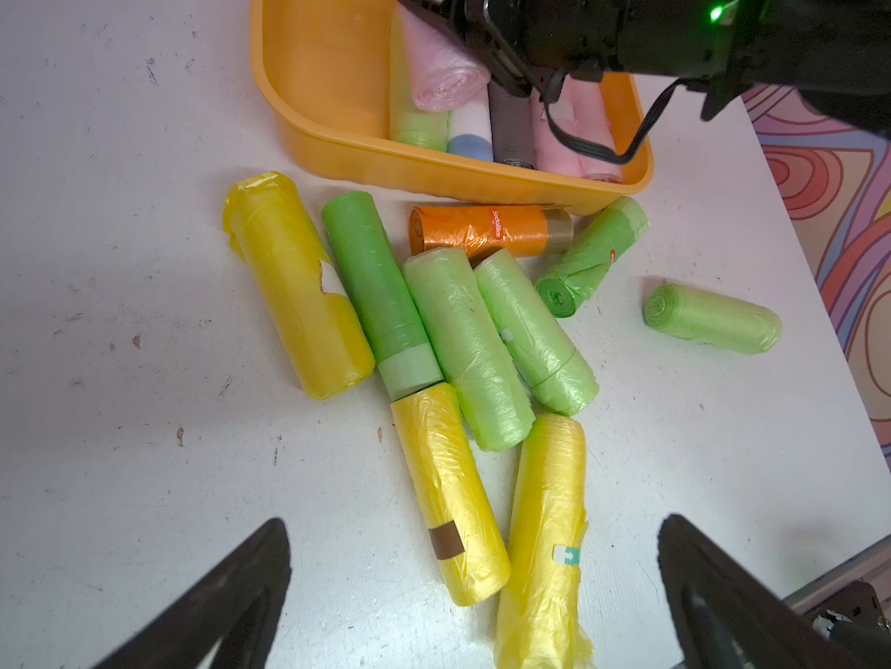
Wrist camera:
To back off from the tilted green roll @ 592,255, should the gripper head left or right in the camera's view?
Left

If you pull the tilted green roll @ 592,255 toward the centre of the photo, on which side of it are you, left or right?
Left

If the orange roll @ 483,229 slides left in the image, does the sideways gap between it and the lone green roll @ 711,318 get smaller?
No

After turning this image 90 degrees to the right, is the lone green roll @ 711,318 in the top or bottom half?
Bottom

